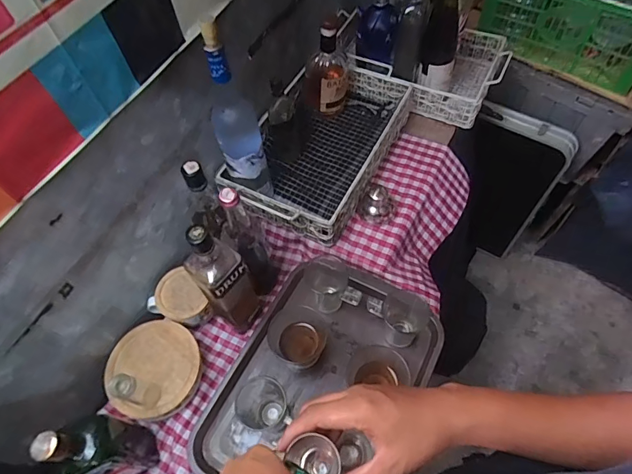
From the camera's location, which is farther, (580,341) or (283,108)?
(580,341)

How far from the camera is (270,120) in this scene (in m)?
0.828

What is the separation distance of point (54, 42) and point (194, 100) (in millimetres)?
264

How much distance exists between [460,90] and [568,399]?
2.655 feet

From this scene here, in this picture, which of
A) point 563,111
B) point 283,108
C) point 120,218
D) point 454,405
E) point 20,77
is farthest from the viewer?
point 563,111

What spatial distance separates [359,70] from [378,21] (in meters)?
0.110

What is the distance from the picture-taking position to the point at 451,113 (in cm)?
91.5

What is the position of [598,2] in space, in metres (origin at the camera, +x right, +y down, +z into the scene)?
(0.657, -0.547, 0.961)

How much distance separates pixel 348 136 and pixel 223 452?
2.211 ft

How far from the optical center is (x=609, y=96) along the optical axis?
3.399 feet

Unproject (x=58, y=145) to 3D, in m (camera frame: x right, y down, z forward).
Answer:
(-0.302, -0.108, 0.484)

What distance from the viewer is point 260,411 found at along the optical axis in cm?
66.1

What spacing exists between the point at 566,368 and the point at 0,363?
150.1 cm

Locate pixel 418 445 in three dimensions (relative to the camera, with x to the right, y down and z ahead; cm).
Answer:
(8.4, 17.1, 33.9)

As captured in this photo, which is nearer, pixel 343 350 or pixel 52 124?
pixel 52 124

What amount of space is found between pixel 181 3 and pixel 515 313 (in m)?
1.400

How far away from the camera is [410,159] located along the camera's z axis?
2.914 ft

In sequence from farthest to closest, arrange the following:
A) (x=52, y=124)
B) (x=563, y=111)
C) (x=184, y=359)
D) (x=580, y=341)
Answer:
(x=580, y=341) > (x=563, y=111) > (x=184, y=359) > (x=52, y=124)

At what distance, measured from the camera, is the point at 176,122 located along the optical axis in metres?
0.644

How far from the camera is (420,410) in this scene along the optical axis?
34.8 centimetres

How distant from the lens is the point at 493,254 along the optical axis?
1546 millimetres

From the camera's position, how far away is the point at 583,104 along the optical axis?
3.455 feet

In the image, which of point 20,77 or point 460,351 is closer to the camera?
point 20,77
